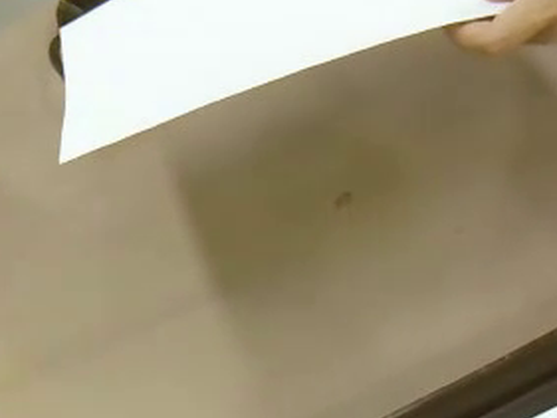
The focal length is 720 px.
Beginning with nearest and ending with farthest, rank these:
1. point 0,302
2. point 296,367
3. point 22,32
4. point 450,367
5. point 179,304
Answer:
point 450,367 → point 296,367 → point 179,304 → point 0,302 → point 22,32

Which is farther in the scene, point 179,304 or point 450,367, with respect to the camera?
point 179,304

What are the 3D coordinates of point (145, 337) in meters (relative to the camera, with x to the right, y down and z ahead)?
(-0.106, 0.101, 0.558)

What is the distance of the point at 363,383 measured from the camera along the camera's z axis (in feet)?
1.531

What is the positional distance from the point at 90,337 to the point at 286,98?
0.919 feet

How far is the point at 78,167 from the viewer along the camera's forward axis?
0.723 meters

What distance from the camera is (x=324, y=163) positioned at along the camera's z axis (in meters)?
0.597

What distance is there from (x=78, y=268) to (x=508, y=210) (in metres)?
0.377

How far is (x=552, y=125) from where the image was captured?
0.536 metres

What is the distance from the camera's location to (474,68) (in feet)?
1.977

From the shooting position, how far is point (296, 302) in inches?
20.68

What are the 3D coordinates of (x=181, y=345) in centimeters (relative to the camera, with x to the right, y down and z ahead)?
(-7.5, 10.4, 54.1)

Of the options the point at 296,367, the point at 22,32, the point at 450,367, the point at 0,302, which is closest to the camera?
the point at 450,367

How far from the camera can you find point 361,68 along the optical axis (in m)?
0.651

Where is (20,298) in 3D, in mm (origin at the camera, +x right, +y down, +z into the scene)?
(-244, 79, 644)

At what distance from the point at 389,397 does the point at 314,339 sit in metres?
0.074

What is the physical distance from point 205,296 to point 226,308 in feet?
0.081

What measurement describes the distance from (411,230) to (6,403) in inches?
14.56

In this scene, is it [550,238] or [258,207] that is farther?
[258,207]

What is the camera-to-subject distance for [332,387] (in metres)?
0.474

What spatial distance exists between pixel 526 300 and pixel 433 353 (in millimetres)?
73

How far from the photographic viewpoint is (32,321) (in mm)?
618

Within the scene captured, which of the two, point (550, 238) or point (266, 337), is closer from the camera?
point (550, 238)
